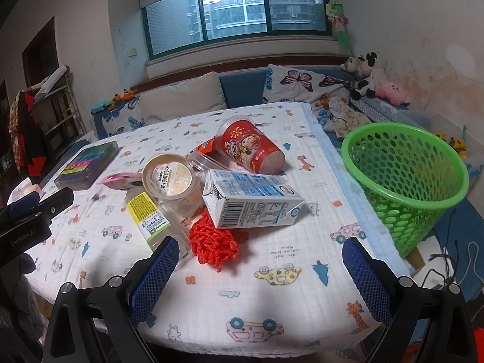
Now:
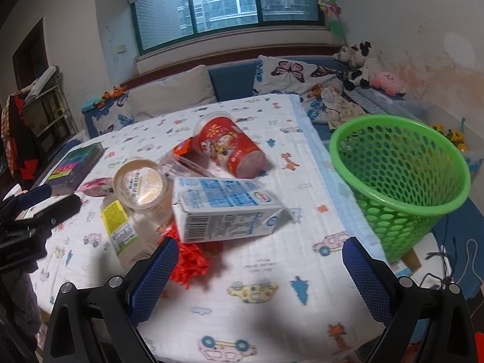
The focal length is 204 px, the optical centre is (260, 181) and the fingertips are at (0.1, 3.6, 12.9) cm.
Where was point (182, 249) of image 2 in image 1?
[215, 234]
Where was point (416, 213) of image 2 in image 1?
[419, 207]
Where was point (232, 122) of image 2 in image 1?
[253, 126]
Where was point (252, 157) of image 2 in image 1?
[273, 157]
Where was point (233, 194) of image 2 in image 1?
[262, 187]
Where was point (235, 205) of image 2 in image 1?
[266, 195]
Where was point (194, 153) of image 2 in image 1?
[216, 153]
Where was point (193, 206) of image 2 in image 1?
[230, 193]
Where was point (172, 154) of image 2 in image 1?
[197, 152]
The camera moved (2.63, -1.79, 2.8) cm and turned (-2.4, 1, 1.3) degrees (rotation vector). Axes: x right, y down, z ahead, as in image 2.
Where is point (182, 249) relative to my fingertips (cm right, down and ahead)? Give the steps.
Match in image 1: (215, 234)
Lens distortion: too large to triangulate
Depth by eye ≈ 17.8 cm
Right of the camera ≈ -7.5 cm
Down from the camera ≈ 6.5 cm
Offset = (right, down, depth) − fingertips = (-7.5, 6.5, 17.8) − (0.1, 3.6, 12.9) = (-7.6, 2.9, 4.9) cm
If I closed now, would that point be between the fingertips? no
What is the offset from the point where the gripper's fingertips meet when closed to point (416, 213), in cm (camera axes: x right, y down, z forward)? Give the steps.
Match in image 1: (419, 207)
Lens distortion: too large to triangulate
Depth by eye ≈ 19.4 cm
Right of the camera ≈ 19.2 cm
Down from the camera ≈ 3.9 cm
Offset = (right, down, depth) − fingertips = (19.2, 3.9, 19.4) − (0.1, 3.6, 12.9) = (19.1, 0.3, 6.5) cm
If I closed now, would that point be between the fingertips? no
